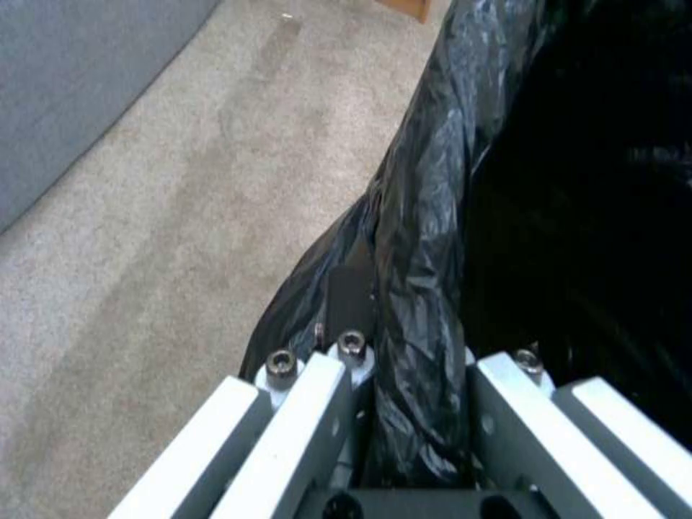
Question: How much farther off is point column 373, row 101 than point column 57, row 81? No need to be exact.
Answer: 281 mm

Question: Along the viewing direction, how far away is point column 178, row 259? No need to be exact.
Answer: 461 mm

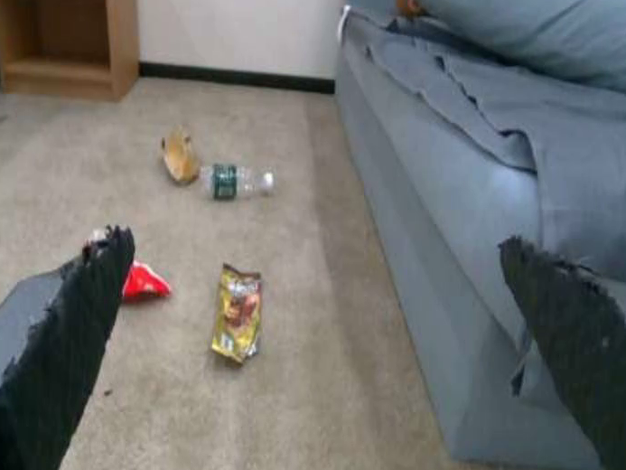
Question: How much farther off is point column 501, row 54 than the packet at column 238, row 312? No need to be exact.
Answer: 137 mm

Question: Along the viewing direction, how far away is point column 408, row 310? No need to be exact.
Answer: 784 mm

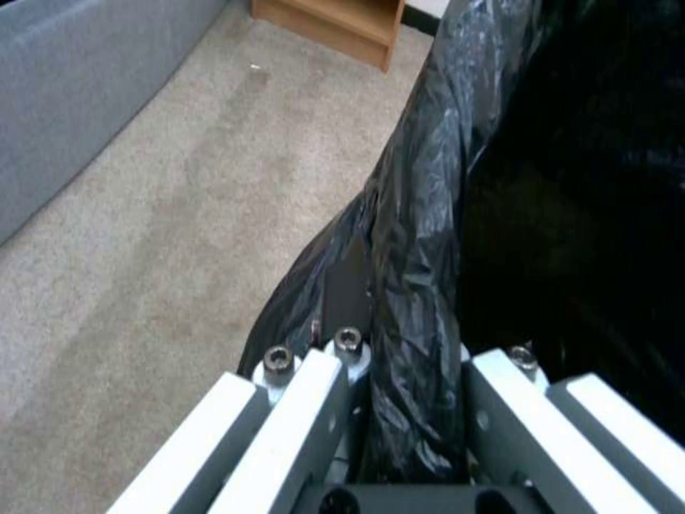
Question: How much farther off is point column 233, row 23 than point column 205, row 304? No need to be exact.
Answer: 414 mm

Question: Along the viewing direction, how far away is point column 401, row 44? No need to be exact.
Answer: 1091 mm

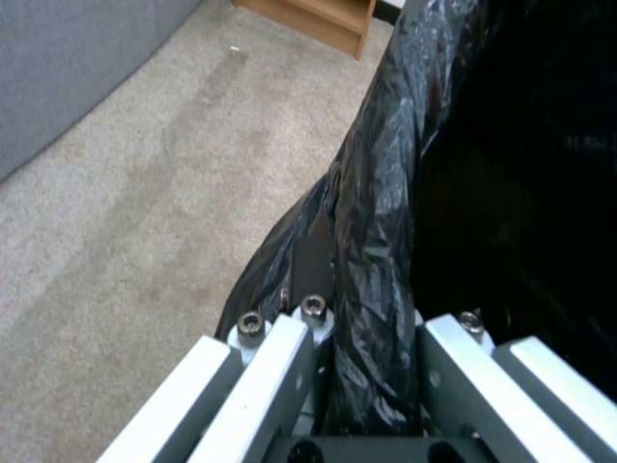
Question: Along the viewing direction, how far away is point column 74, row 445? No need to be exact.
Answer: 312 mm

